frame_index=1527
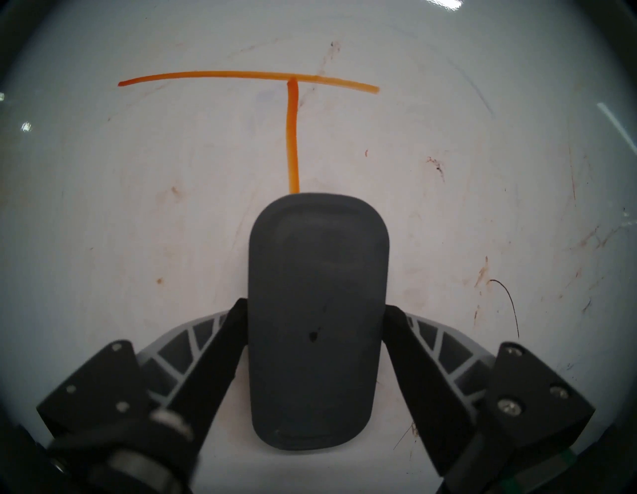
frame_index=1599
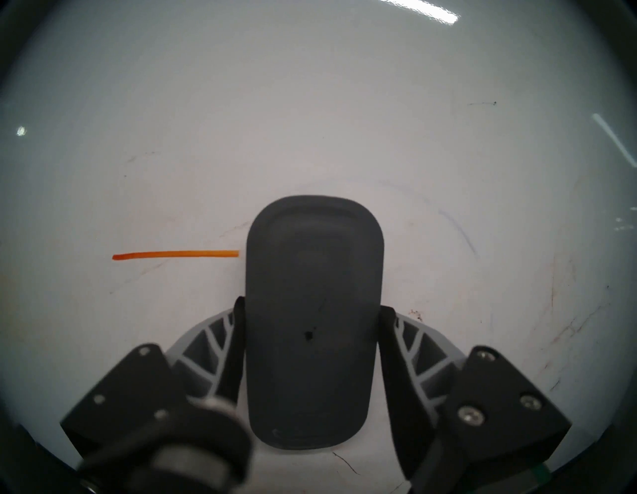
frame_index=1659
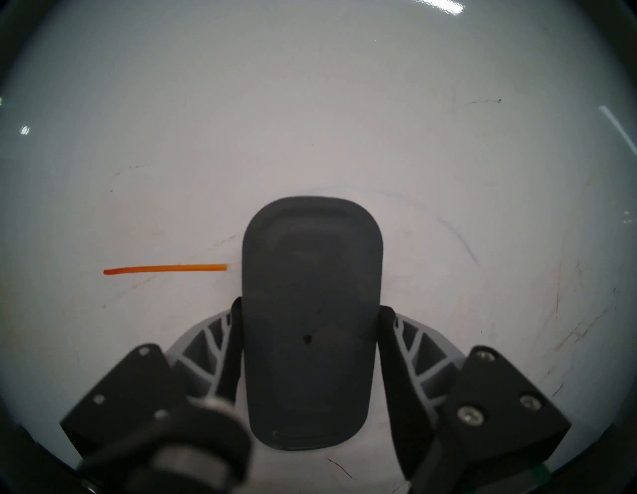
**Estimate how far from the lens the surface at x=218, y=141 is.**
4.0 in

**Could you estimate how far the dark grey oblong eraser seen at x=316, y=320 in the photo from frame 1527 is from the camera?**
3.7 in

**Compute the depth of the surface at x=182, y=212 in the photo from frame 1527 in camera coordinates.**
4.2 in

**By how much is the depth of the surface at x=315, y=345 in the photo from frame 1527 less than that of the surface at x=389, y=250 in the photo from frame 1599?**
1.4 in

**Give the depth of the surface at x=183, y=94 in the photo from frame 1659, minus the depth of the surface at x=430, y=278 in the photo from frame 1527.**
-1.3 in

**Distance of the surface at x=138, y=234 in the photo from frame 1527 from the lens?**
4.1 in

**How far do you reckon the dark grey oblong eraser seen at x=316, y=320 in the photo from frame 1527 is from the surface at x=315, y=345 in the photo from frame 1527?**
0.4 in

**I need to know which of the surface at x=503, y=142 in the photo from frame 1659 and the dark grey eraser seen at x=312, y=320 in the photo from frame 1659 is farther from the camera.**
The surface at x=503, y=142 in the photo from frame 1659

